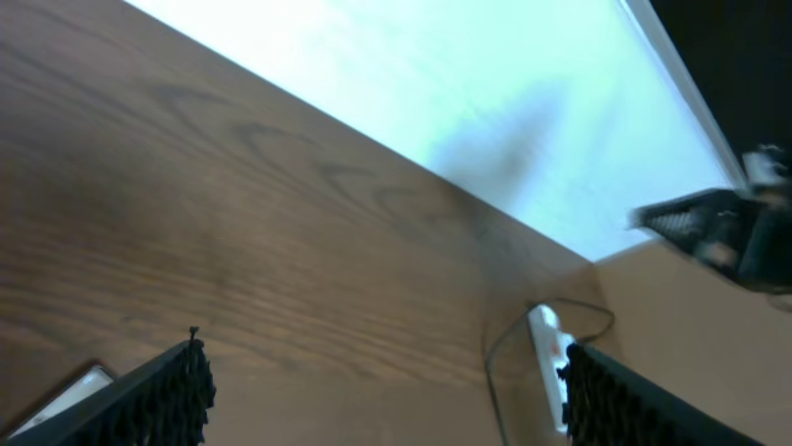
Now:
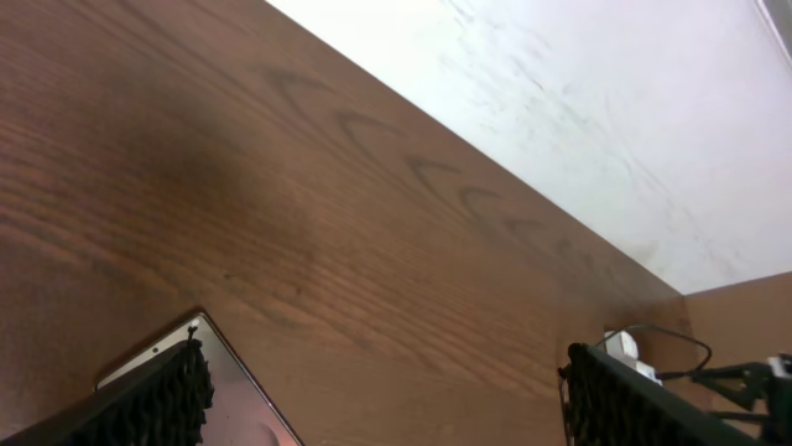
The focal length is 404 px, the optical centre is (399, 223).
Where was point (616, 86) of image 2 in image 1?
[511, 79]
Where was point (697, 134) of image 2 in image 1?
[585, 119]
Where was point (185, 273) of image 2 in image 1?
[71, 324]
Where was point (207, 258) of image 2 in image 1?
[97, 303]
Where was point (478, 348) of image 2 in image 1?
[409, 347]
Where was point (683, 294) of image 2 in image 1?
[592, 261]
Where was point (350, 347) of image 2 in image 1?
[276, 370]
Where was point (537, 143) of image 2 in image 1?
[446, 137]
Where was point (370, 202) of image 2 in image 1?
[282, 216]
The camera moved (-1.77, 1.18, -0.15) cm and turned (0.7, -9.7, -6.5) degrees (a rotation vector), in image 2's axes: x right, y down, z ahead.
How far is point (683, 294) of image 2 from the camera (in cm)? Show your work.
Same point in image 1: (592, 261)
Lens distortion: small
Corrected for the turn = (592, 261) rotated by (-0.7, 9.7, 6.5) degrees = (678, 298)
Parallax in x = 678 - 683 = -5 px, too small to triangulate
Estimated depth ≈ 101.6 cm
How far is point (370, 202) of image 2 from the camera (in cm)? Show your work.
Same point in image 1: (282, 216)
Lens distortion: small
Corrected for the turn = (282, 216) rotated by (-0.7, 9.7, 6.5) degrees = (354, 212)
Parallax in x = 354 - 370 = -16 px
Pixels from centre = 354 - 399 = -45 px
Depth = (focal length × move right - pixels from centre × move ahead) / parallax = (404 × (-1.77) - (-45) × (-0.15)) / (-16) = (-715.08 - 6.75) / (-16) = -721.83 / (-16) = 45.1 cm
